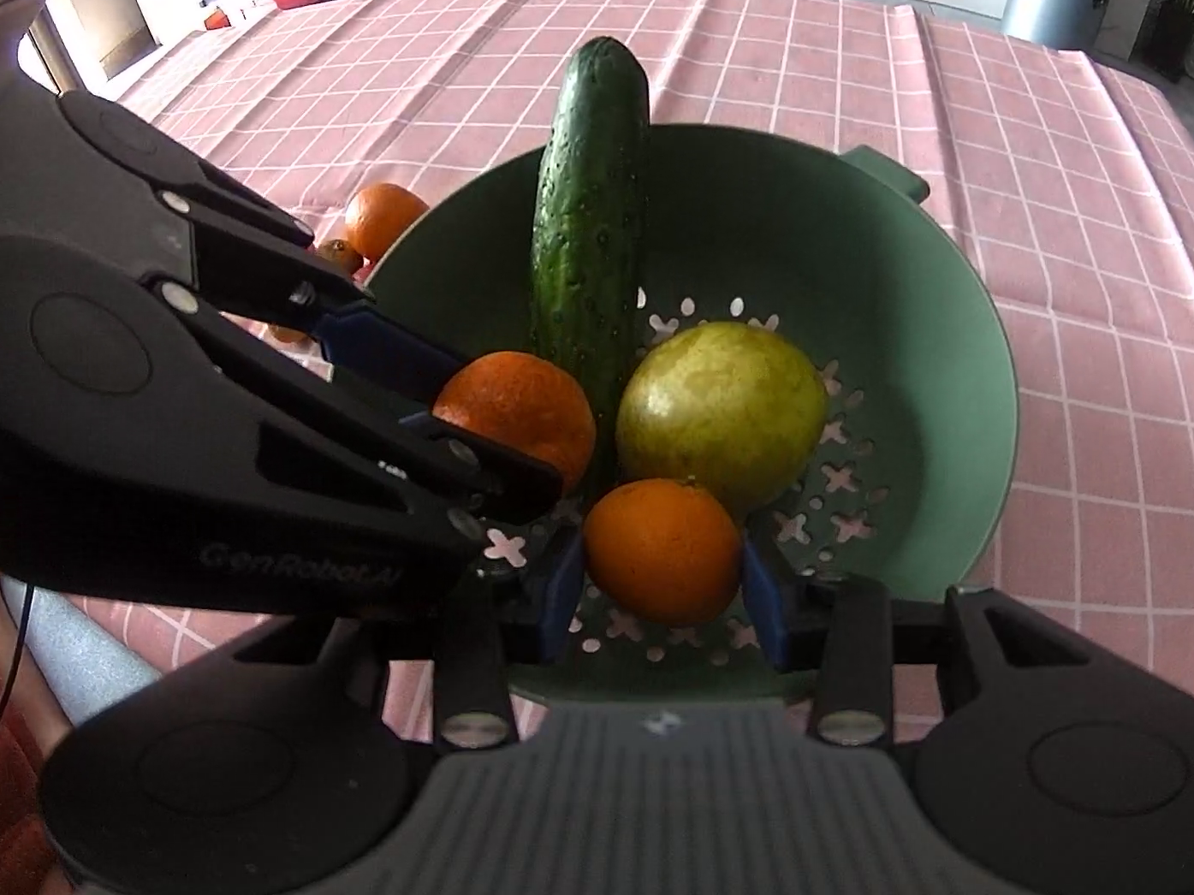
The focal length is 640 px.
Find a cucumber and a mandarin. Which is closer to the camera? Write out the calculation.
Cucumber: at (588, 219), depth ~ 19.5 cm
Mandarin: at (519, 416), depth ~ 16.1 cm
Compare the depths: 16.1 < 19.5
Answer: mandarin
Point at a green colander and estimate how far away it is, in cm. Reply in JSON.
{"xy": [931, 330], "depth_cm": 19.7}
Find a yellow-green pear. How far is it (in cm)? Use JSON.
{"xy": [721, 416], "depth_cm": 18.0}
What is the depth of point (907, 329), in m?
0.21
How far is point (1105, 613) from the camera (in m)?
0.19
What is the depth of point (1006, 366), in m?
0.16
